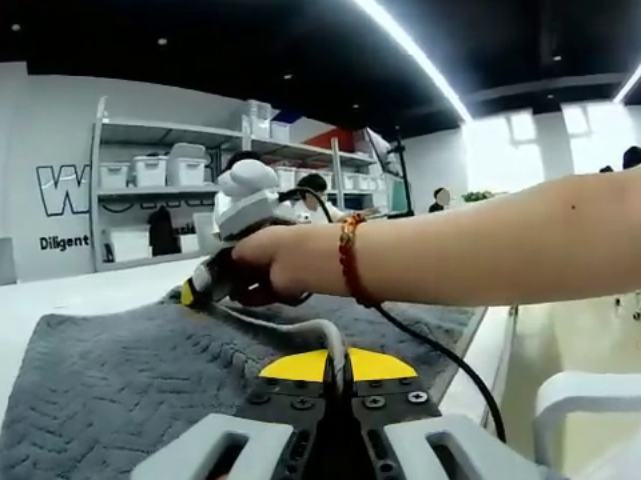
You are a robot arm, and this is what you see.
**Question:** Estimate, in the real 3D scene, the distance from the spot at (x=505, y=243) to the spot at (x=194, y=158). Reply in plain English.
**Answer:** Measured point to point, the spot at (x=505, y=243) and the spot at (x=194, y=158) are 2.5 metres apart.

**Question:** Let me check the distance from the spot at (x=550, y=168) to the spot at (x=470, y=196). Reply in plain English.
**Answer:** Going straight from the spot at (x=550, y=168) to the spot at (x=470, y=196) covers 2.5 metres.

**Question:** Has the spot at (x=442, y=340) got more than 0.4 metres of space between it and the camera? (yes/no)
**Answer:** No.

